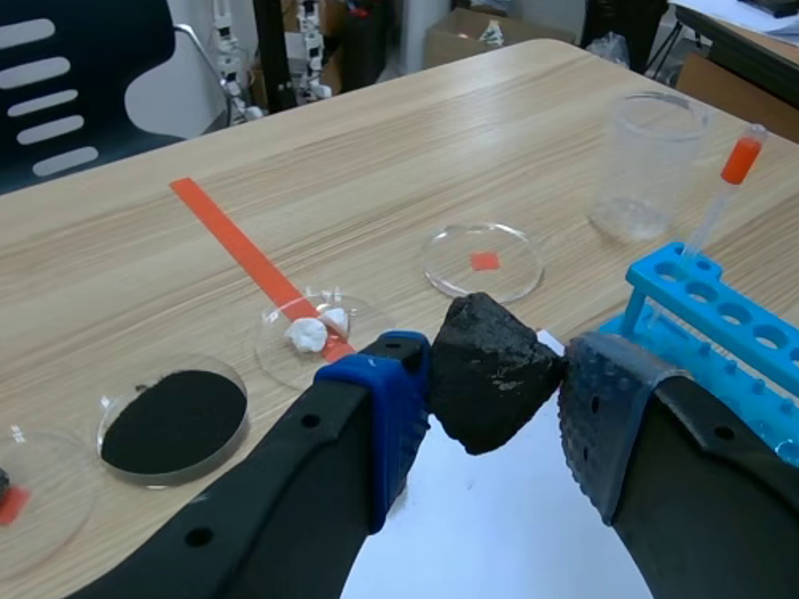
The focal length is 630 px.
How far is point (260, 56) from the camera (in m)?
1.905
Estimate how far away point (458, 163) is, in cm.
58.4
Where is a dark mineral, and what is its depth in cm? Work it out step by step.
Location: (493, 371)
Edge pixels: (440, 419), (522, 324)
Size in pixels = √((522 - 440)² + (419 - 324)²) = 125 px
Physical size ≈ 2.9 cm
Distance from the camera = focal length × physical size / size in pixels = 630 × 2.9 / 125 = 14.6 cm
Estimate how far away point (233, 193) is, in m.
0.530
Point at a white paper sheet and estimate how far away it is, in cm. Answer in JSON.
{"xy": [713, 0], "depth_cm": 100.4}
